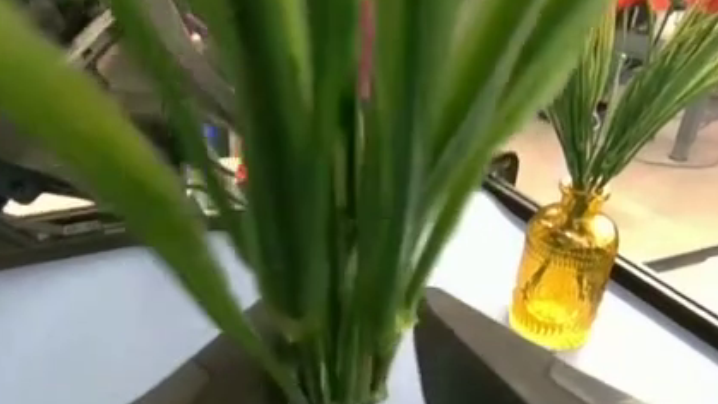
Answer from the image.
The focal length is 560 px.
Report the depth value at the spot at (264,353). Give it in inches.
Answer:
Around 2.8 in.
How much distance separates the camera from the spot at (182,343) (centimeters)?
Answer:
The camera is 41.9 cm from the spot at (182,343).
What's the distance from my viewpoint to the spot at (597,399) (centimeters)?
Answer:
I'd estimate 6.5 cm.
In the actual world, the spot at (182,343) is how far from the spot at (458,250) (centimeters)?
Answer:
~28.5 cm
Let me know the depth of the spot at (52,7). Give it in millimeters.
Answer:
The spot at (52,7) sits about 219 mm away.
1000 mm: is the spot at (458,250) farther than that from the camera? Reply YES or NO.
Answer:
NO
